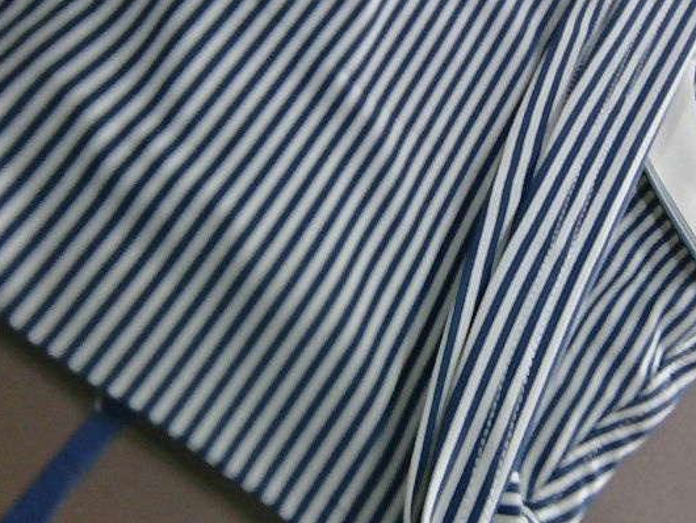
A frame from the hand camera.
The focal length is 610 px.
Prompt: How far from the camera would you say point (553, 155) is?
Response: About 206 mm from the camera.

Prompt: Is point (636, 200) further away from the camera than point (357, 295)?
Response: Yep

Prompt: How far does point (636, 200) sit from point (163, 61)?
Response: I'd say 175 mm.

